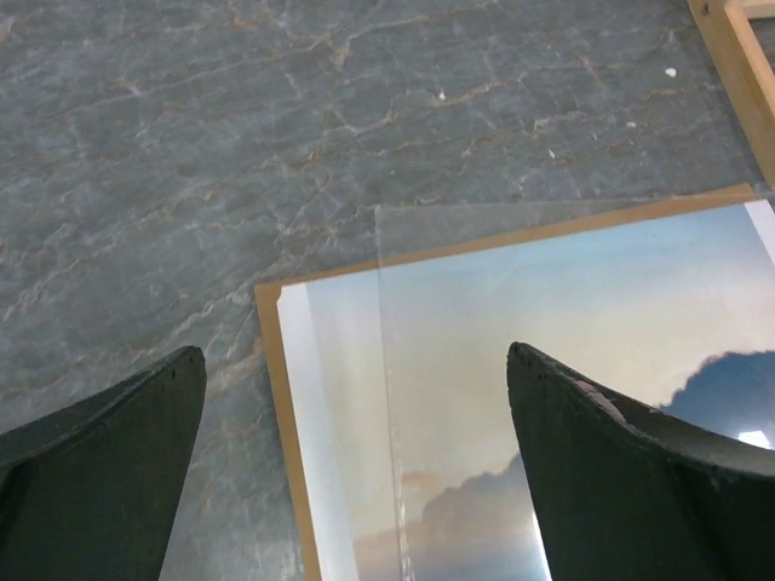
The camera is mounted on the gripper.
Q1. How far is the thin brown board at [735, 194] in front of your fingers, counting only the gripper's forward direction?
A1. 0.162 m

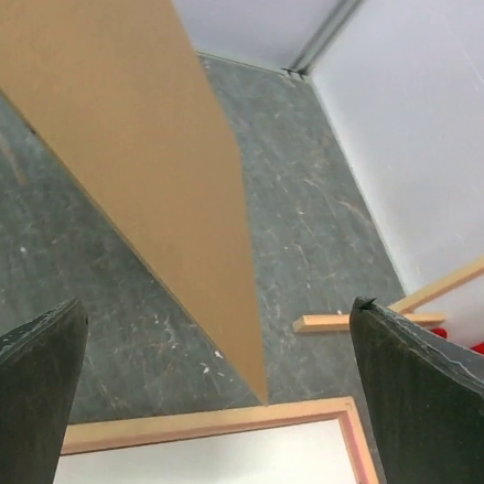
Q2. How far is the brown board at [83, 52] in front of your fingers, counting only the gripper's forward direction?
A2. 0.124 m

